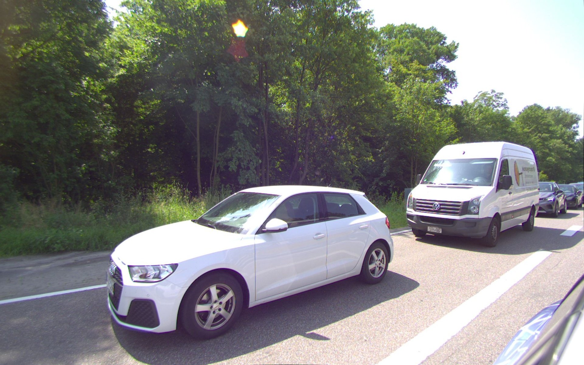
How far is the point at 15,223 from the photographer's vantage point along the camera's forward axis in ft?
24.5

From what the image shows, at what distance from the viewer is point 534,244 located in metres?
7.26

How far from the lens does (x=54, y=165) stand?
10193 millimetres

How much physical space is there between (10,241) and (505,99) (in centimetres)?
7690

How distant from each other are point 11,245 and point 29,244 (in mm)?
303

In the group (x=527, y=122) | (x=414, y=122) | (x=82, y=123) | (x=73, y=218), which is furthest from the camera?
(x=527, y=122)

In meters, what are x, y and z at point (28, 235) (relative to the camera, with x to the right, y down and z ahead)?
(-5.34, 1.12, 6.22)

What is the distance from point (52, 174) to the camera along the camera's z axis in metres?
9.82

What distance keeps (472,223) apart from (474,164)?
3.13 metres

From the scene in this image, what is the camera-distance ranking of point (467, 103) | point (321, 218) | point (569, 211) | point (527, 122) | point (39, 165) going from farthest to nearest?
point (527, 122) → point (467, 103) → point (569, 211) → point (39, 165) → point (321, 218)

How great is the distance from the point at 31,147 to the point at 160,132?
637 cm

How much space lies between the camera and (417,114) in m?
32.2

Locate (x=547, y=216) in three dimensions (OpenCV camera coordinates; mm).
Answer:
(11064, 1556, 12903)

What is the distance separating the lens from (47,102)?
29.0 feet

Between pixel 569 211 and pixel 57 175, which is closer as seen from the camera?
pixel 57 175

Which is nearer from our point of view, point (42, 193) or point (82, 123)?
point (42, 193)

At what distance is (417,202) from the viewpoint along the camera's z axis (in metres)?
7.56

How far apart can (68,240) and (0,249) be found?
3.80ft

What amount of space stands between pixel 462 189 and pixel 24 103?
11964 mm

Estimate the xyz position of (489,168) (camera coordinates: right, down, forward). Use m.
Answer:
(5.39, -0.29, 8.09)

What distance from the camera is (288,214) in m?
4.08

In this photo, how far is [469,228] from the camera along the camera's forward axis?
6745 millimetres

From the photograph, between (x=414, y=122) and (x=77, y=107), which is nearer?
(x=77, y=107)
